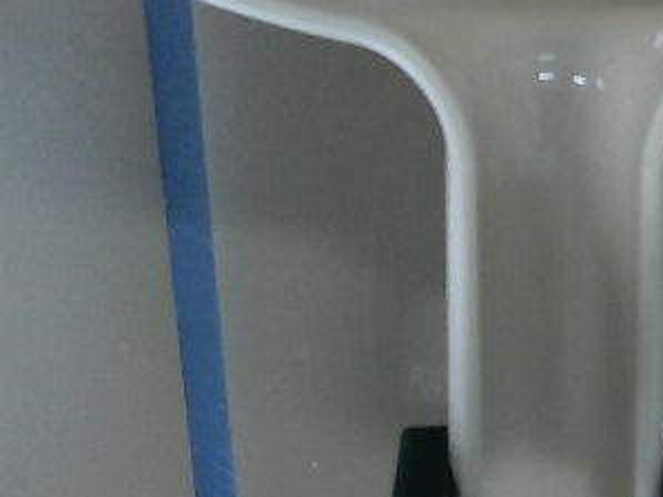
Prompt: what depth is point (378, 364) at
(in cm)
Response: about 22.6 cm

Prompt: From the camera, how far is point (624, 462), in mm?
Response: about 146 mm

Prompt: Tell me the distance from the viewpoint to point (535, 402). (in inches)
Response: about 6.1 in

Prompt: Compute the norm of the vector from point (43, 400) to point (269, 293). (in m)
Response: about 0.059 m

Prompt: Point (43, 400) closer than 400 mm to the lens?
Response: yes

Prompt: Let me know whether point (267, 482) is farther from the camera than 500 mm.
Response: no

